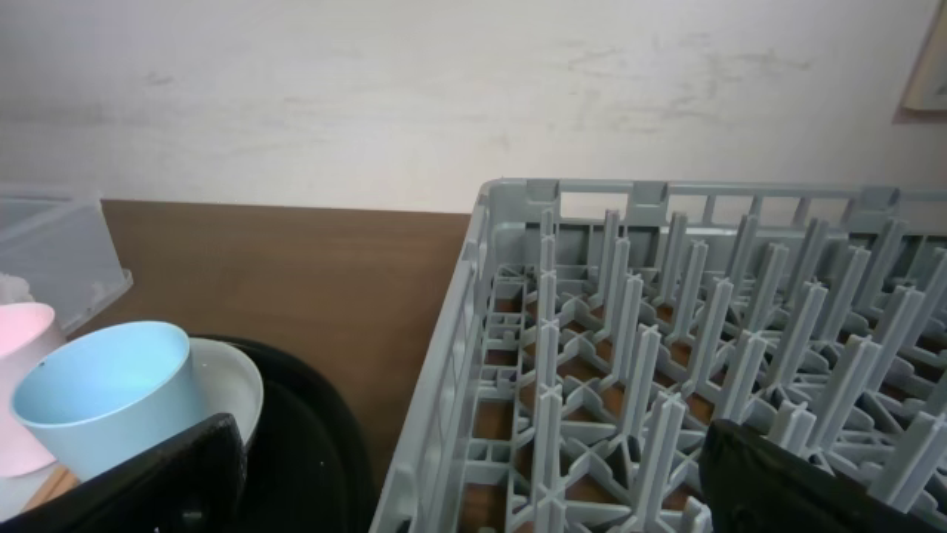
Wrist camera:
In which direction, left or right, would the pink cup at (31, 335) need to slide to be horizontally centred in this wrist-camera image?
right
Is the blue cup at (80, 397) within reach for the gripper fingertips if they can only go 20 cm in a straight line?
no
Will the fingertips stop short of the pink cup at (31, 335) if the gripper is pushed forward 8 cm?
yes
